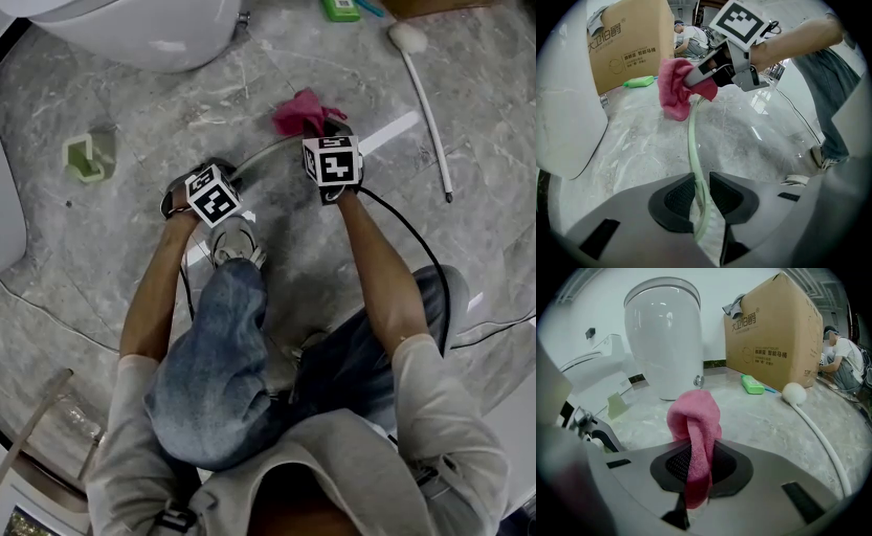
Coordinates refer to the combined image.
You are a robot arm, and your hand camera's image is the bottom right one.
Query: the surface at 689,340 vs the green bottle at pixel 752,384, which is further away
Answer in JSON.
Result: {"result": "green bottle at pixel 752,384"}
Query: Range to the white toilet at pixel 665,336, in centimeters? Round it. Answer in JSON.
Result: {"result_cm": 19}
Query: I'm trying to figure out if the surface at 687,413 or the surface at 757,347 is closer to the camera. Which? Answer in JSON.
Result: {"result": "surface at 687,413"}
Query: For this image, determine the depth of the surface at 761,356. Use centimeters. Round it. Answer in JSON.
Result: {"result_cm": 39}
Query: Q: distance between the white toilet at pixel 665,336 and the green bottle at pixel 752,384, in centimeters? Round it. Answer in JSON.
Result: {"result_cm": 39}
Query: Between the surface at 721,368 and the surface at 730,405, what's closest to the camera? Answer in JSON.
Result: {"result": "surface at 730,405"}
